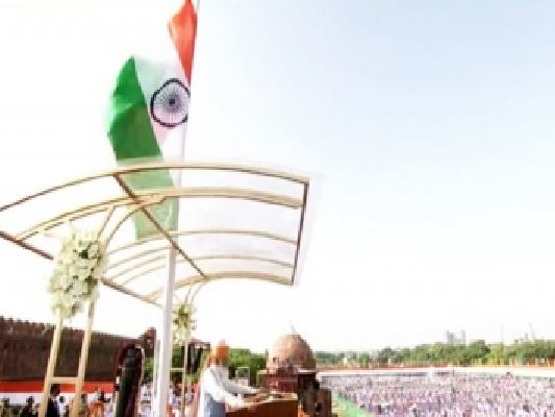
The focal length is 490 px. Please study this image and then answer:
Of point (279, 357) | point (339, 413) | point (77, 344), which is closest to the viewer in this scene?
point (77, 344)

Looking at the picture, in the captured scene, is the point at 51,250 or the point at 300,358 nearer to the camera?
the point at 51,250

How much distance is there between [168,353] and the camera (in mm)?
6004

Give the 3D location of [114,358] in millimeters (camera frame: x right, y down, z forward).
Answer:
(-6299, 5756, 18926)

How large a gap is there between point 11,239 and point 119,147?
1.50 metres

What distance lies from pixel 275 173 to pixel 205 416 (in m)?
1.95

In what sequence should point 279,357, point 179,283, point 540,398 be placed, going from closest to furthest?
point 179,283, point 279,357, point 540,398

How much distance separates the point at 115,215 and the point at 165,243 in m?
1.87

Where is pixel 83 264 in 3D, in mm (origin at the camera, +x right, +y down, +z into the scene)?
(-1442, 415, 3657)

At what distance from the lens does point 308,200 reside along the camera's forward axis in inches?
177

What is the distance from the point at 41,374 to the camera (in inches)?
511

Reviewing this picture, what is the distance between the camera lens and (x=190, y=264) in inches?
289

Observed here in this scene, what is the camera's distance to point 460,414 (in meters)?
47.8

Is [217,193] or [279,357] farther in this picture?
[279,357]

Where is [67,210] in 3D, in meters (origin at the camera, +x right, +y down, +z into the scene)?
(-1.67, 0.01, 3.91)

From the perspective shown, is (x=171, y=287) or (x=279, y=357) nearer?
(x=171, y=287)

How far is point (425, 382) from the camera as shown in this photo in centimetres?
6456

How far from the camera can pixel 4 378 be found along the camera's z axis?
11442 millimetres

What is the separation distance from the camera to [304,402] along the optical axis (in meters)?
17.0

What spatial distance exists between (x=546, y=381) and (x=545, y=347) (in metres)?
14.8

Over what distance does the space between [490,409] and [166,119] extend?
5357 centimetres

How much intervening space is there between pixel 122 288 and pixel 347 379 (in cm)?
6237

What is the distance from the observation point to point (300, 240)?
5902 mm
